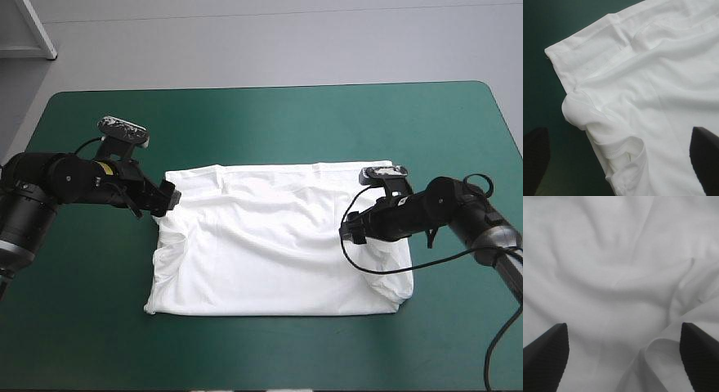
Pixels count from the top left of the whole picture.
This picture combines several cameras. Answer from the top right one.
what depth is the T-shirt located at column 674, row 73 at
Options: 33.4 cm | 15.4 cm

33.4 cm

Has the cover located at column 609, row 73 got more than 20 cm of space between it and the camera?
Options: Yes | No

Yes

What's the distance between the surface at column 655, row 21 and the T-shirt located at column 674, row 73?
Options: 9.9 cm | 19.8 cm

9.9 cm

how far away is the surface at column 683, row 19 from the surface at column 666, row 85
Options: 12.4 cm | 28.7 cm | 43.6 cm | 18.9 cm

12.4 cm

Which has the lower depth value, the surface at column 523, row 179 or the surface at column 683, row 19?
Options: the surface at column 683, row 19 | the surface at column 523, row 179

the surface at column 523, row 179

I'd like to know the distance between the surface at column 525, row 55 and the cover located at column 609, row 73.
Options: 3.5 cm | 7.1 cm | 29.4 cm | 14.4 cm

14.4 cm

